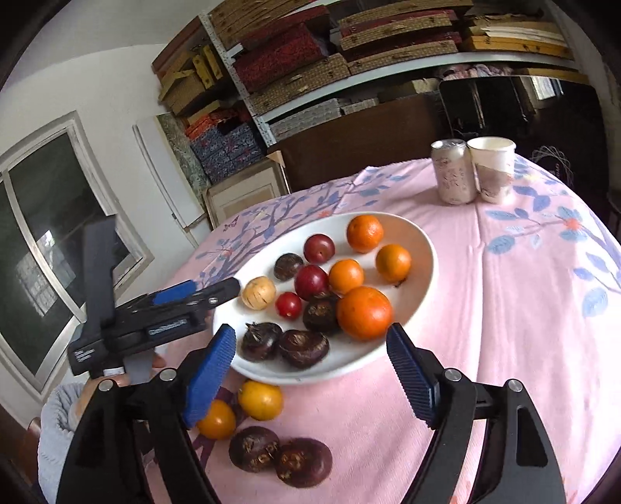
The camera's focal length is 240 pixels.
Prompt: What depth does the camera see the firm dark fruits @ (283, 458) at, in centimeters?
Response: 12.3cm.

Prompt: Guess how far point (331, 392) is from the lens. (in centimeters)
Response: 17.6cm.

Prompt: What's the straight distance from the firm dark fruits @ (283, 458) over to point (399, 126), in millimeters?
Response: 1147mm.

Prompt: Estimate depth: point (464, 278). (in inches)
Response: 7.9in.

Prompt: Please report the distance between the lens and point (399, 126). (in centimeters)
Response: 88.8cm.

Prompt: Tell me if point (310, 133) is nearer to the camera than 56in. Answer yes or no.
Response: Yes.

